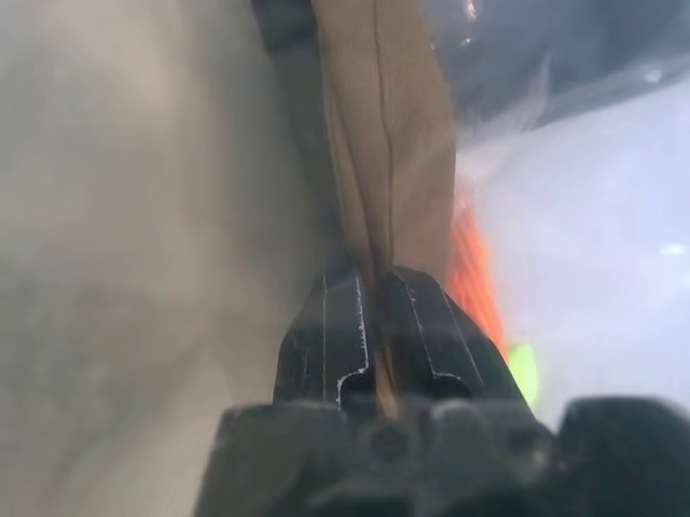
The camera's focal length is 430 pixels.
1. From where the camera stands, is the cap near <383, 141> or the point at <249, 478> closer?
the point at <249, 478>
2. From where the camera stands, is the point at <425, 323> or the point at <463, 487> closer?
the point at <463, 487>
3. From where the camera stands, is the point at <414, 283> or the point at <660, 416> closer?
the point at <660, 416>
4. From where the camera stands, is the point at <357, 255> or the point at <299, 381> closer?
the point at <299, 381>
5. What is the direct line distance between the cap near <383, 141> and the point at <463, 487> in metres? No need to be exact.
0.07 meters
